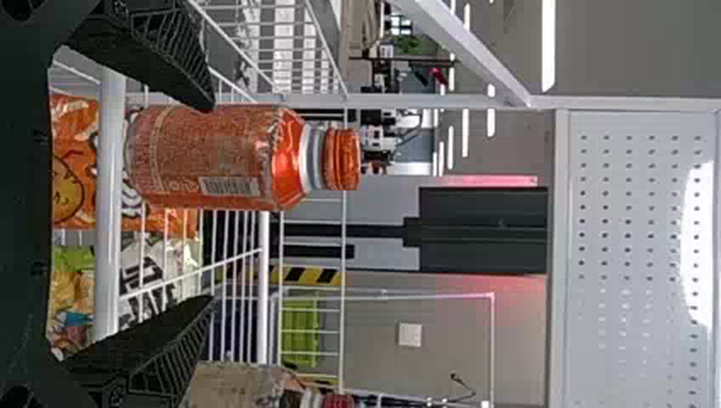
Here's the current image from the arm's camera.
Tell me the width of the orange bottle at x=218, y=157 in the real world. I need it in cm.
Approximately 6.2 cm.
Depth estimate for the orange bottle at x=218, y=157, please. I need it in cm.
Approximately 20.1 cm.
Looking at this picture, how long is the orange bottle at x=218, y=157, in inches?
Best guess, 5.2 in.
